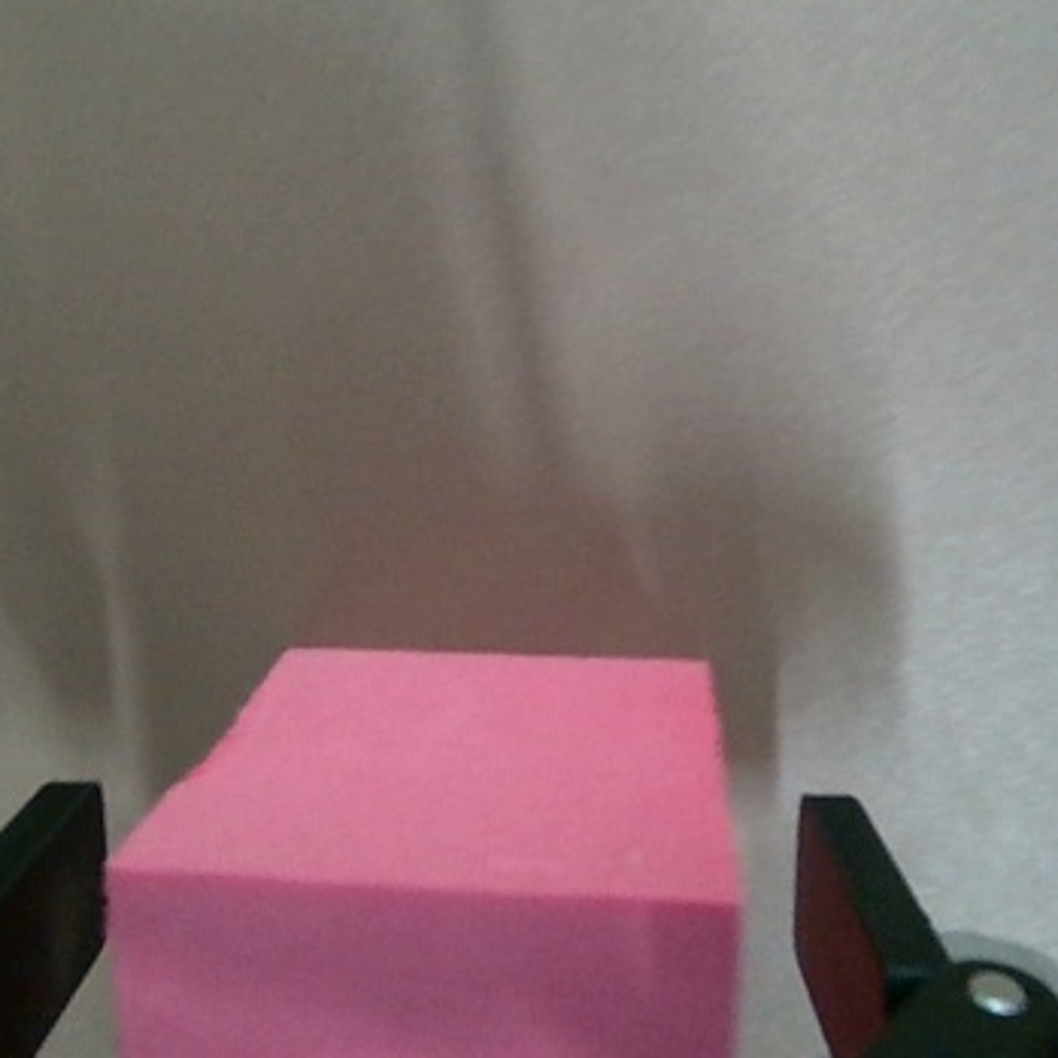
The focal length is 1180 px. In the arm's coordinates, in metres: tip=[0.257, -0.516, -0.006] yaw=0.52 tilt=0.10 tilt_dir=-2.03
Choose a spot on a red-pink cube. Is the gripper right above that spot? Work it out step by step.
Red-pink cube: at (428, 880)
Where the gripper would land: (458, 840)
Offset right in the image ≈ 0.006 m, after correcting for the viewing angle (in raw pixels, the point is left of the landing spot)
Offset up in the image ≈ 0.027 m, after correcting for the viewing angle (in raw pixels, the point is below the landing spot)
Image right, in the arm's axes = (cos(yaw), sin(yaw)) = (cos(0.52), sin(0.52)) = (0.868, 0.497)
Image up, in the arm's axes = (-sin(yaw), cos(yaw)) = (-0.497, 0.868)
Move = offset right * image right + offset up * image up = 0.006 * (0.868, 0.497) + 0.027 * (-0.497, 0.868) = (-0.008, 0.026) m
New position = tip + move = (0.257, -0.516) + (-0.008, 0.026) = (0.249, -0.490) m
Length of the move = sqrt((-0.008)^2 + 0.026^2) = 0.027 m
Lined up (within 0.02 m)? 0.027 >= 0.02, so no
